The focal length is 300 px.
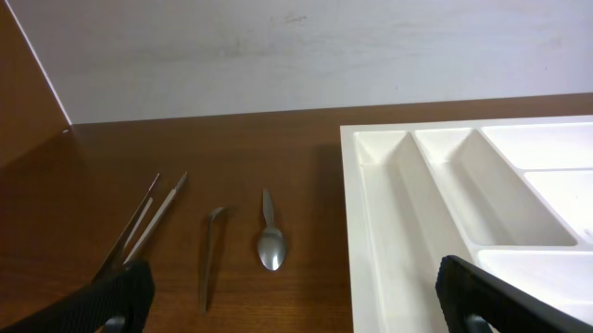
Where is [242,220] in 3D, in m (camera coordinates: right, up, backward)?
(-0.064, -0.062, -0.349)

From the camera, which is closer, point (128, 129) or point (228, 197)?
point (228, 197)

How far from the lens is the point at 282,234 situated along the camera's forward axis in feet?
1.06

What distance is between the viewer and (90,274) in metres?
0.30

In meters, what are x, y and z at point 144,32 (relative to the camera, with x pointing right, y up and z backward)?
(-0.279, 0.244, -0.541)

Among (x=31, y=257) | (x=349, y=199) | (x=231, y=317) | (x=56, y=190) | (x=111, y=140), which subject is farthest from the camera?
(x=111, y=140)

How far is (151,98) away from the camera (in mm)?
607

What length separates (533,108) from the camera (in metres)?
0.51

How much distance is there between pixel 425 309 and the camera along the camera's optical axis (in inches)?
9.49

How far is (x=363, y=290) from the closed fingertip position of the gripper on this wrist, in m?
0.14

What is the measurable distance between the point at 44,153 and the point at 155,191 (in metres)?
0.31

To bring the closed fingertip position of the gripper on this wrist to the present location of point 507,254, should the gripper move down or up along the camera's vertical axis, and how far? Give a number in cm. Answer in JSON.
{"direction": "down", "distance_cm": 3.2}

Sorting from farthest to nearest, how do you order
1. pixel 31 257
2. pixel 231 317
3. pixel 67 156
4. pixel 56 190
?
pixel 67 156 > pixel 56 190 > pixel 31 257 > pixel 231 317

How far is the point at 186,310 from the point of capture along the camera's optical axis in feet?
0.85

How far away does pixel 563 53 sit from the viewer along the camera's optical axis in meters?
0.52

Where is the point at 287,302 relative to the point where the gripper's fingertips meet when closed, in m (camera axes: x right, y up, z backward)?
(-0.008, -0.082, -0.161)

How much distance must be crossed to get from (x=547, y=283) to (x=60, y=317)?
11.90 inches

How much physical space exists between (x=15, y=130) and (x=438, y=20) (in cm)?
77.0

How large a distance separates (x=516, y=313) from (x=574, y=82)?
2.256 feet

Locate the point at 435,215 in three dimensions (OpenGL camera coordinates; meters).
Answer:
(0.136, -0.048, -0.297)

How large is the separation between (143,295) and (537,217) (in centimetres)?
31.8

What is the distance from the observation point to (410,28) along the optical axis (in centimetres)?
51.2

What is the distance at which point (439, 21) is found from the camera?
504 millimetres

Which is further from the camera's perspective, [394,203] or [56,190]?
[56,190]

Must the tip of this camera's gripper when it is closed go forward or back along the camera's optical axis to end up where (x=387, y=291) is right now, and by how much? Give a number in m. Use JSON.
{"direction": "forward", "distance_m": 0.162}

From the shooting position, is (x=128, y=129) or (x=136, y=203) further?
(x=128, y=129)

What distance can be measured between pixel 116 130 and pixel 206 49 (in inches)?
9.83
